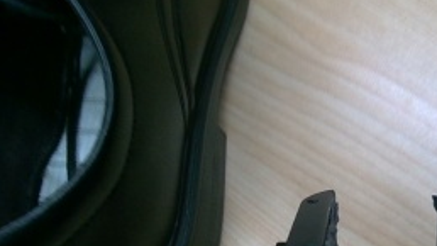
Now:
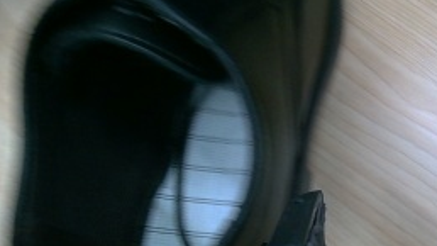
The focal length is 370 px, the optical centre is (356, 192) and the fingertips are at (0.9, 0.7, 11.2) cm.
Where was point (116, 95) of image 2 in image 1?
out of view
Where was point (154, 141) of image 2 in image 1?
[38, 103]
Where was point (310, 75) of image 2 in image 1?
[206, 34]
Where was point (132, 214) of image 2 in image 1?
[21, 183]
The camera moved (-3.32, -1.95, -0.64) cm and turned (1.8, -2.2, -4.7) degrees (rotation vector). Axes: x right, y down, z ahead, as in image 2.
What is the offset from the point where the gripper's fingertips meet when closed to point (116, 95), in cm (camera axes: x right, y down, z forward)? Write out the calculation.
Same point in image 1: out of view, so can't triangulate
Estimated depth ≈ 15.1 cm
Right of the camera = (x - centre x) × depth / focal length = (116 - 356) × 15.1 / 370 = -9.8 cm
Down from the camera = (y - centre y) × depth / focal length = (95 - 192) × 15.1 / 370 = -4.0 cm
From the fingertips = (right, down, depth) - fingertips = (-9.8, -4.0, 15.1) - (0.9, 0.7, 11.2) = (-10.7, -4.7, 3.9) cm
Between the fingers? no
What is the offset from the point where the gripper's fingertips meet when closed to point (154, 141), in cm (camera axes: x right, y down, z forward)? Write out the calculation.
Same point in image 1: (38, 103)
Lens distortion: small
With the camera's turn undone = (38, 103) rotated by (-1.8, 2.2, 4.7) degrees = (72, 94)
Disparity in x = 72 - 154 = -82 px
Pixels from centre = 72 - 356 = -284 px
Depth = (focal length × move right - pixels from centre × move ahead) / disparity = (370 × (-3.32) - (-284) × (-0.64)) / (-82) = (-1228.4 - 181.76) / (-82) = -1410.16 / (-82) = 17.2 cm
Right of the camera = (x - centre x) × depth / focal length = (154 - 356) × 17.2 / 370 = -9.4 cm
Down from the camera = (y - centre y) × depth / focal length = (141 - 192) × 17.2 / 370 = -2.4 cm
From the fingertips = (right, down, depth) - fingertips = (-9.4, -2.4, 17.2) - (0.9, 0.7, 11.2) = (-10.3, -3.1, 6.0) cm
Between the fingers? no
